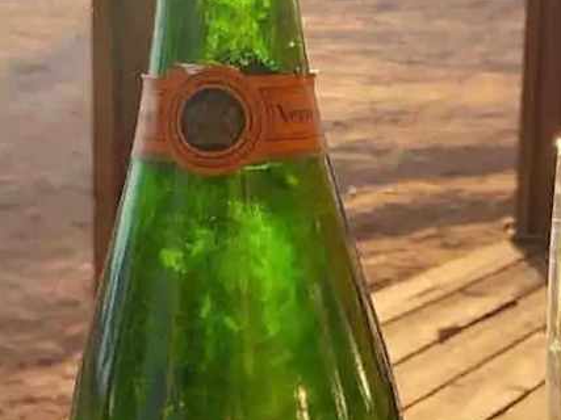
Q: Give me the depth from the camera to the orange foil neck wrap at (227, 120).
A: 64.2cm
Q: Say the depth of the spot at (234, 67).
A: 64.1cm
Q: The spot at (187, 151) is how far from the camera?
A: 64.9cm
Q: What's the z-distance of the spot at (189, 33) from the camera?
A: 64.4cm
